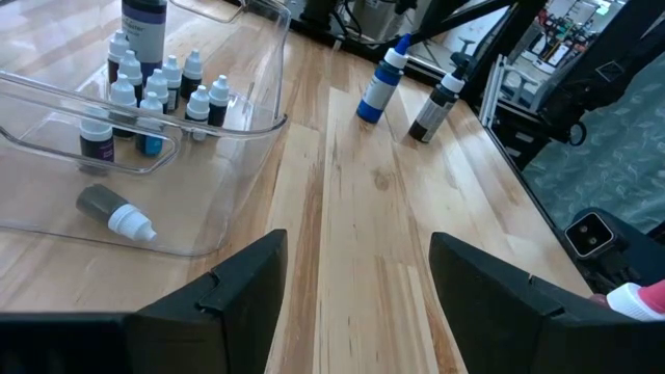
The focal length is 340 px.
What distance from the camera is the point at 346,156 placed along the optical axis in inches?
14.87

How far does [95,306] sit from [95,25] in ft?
1.182

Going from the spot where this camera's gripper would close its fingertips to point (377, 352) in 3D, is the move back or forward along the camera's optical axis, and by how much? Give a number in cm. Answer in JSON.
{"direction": "forward", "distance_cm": 10.5}

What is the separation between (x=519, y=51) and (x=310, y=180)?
70.2cm

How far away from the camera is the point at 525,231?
1.333ft

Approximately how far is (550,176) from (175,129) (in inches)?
144.75

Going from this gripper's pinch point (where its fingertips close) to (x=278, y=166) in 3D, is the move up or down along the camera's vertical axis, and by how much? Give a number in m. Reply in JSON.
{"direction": "up", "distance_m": 0.041}

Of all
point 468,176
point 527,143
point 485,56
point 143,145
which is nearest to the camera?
point 143,145

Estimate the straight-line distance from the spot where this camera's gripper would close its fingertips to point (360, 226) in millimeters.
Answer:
189

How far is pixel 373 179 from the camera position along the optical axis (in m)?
0.365

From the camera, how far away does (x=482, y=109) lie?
0.708 m

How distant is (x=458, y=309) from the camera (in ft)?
0.284

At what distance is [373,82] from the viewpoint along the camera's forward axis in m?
0.445

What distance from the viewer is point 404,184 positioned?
14.99 inches

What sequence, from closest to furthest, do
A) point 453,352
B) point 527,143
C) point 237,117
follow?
point 453,352 → point 237,117 → point 527,143

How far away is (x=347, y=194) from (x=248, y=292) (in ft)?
0.844

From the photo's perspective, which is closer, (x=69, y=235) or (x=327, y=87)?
(x=69, y=235)

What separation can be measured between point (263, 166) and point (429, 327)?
19.2cm

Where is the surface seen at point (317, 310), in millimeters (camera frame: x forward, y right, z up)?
(221, -12, -79)

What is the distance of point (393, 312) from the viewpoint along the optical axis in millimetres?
243

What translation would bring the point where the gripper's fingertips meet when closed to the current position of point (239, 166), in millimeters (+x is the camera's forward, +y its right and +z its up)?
(64, -59, 31)

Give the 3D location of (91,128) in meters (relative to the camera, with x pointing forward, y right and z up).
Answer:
(0.213, -0.156, 0.040)

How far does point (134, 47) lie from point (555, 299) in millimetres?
357

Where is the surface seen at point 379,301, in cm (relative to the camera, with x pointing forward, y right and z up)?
(24.5, 3.2, -8.1)

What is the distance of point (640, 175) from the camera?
236.2 cm

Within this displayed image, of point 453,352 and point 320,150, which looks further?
point 320,150

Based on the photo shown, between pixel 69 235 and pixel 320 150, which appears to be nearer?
pixel 69 235
